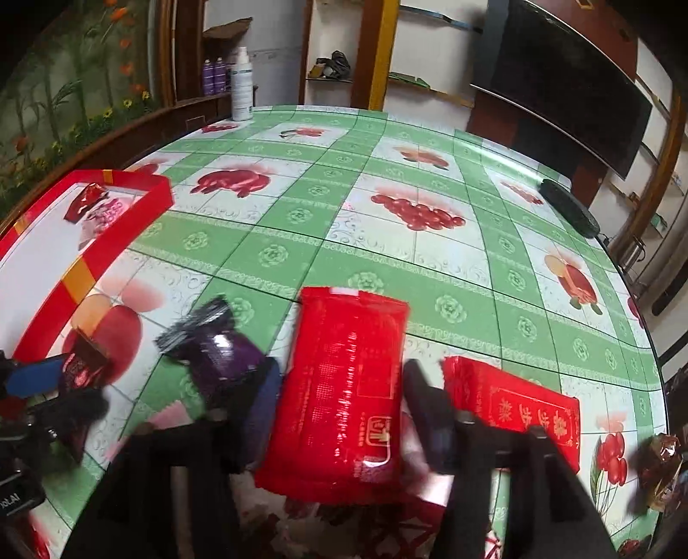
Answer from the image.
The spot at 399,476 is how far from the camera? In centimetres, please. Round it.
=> It's about 9 cm away.
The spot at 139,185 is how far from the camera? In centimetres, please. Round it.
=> It's about 21 cm away.
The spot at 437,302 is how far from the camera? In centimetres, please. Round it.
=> It's about 17 cm away.
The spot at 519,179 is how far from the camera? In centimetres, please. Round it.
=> It's about 39 cm away.
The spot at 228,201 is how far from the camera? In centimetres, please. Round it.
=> It's about 22 cm away.
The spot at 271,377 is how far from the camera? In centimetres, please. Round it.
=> It's about 10 cm away.
